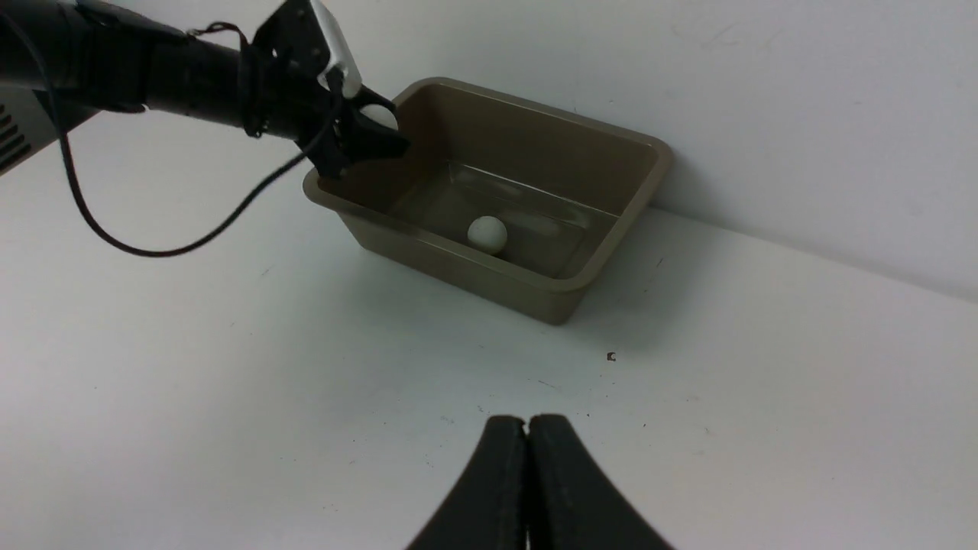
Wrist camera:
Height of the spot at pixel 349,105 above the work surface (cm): 20
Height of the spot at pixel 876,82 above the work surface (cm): 20
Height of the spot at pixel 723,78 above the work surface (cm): 17
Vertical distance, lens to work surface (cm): 51
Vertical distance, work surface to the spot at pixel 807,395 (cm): 0
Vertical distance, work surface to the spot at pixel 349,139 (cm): 18
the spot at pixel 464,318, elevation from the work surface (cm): 0
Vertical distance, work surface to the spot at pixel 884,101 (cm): 18
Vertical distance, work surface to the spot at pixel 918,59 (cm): 22
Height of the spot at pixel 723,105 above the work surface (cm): 14
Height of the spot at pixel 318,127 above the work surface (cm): 19
